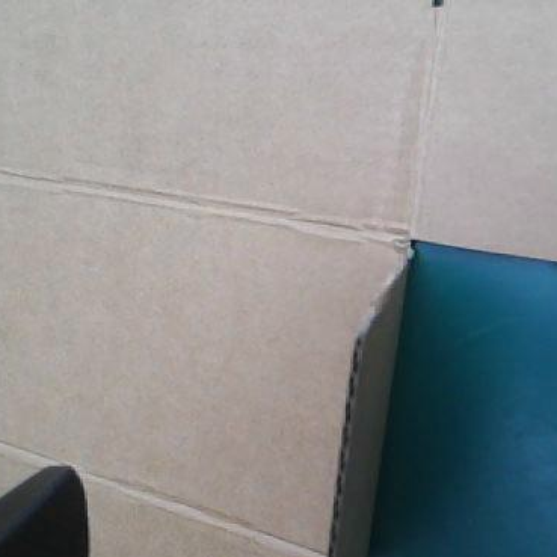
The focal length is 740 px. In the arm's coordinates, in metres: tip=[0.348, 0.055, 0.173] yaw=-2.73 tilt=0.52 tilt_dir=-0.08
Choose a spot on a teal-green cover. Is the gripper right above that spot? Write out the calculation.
Teal-green cover: pixel (544, 373)
Spot straight below the gripper: (476, 409)
Gap right in the image ≈ 0.017 m
Gap up in the image ≈ 0.012 m
Image right, in the arm's axes = (cos(yaw), sin(yaw)) = (cos(-2.73), sin(-2.73)) = (-0.916, -0.400)
Image up, in the arm's axes = (-sin(yaw), cos(yaw)) = (0.400, -0.916)
Move = gap right × image right + gap up × image up = 0.017 × (-0.916, -0.400) + 0.012 × (0.400, -0.916) = (-0.011, -0.018) m
Goal = tip + move = (0.348, 0.055) + (-0.011, -0.018) = (0.337, 0.037) m
Length of the move = √((-0.011)² + (-0.018)²) = 0.021 m
Lined up (within 0.02 m)? 0.021 ≥ 0.02, so no
